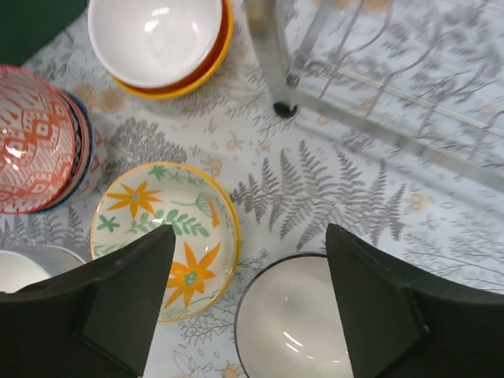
Along the approach vector, what's the offset from the TCP to the dish rack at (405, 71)?
177 millimeters forward.
Along the approach vector, what's the offset from the TCP to the white bowl at (150, 42)?
227 millimeters forward.
Along the approach vector, what's the offset from the TCP to the floral bowl at (154, 194)?
93 millimeters forward.
Along the approach vector, what's the offset from the TCP to the red-patterned bowl at (37, 141)?
143 millimeters forward.
Which way should I jog the tool to line it up with the white bowl at (150, 42), left or right?
That's left.
For alignment with the floral bowl at (154, 194), would you move the gripper left or right?
I'd say left.
